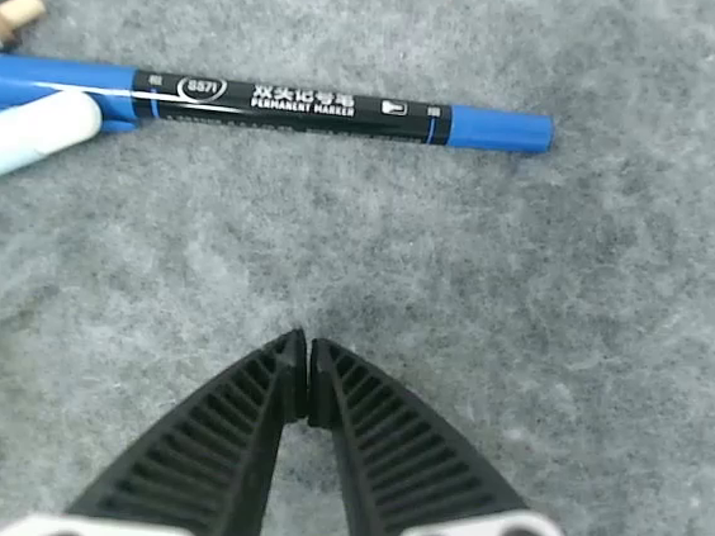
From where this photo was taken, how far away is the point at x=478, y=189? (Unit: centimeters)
14.2 centimeters
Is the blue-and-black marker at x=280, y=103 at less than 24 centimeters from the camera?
yes
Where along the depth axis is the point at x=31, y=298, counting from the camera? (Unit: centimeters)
13.5 centimeters
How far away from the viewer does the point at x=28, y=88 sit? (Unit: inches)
5.1 inches
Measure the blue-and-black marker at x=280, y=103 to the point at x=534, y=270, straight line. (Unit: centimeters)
7.3 centimeters
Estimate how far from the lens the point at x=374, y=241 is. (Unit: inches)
5.5 inches
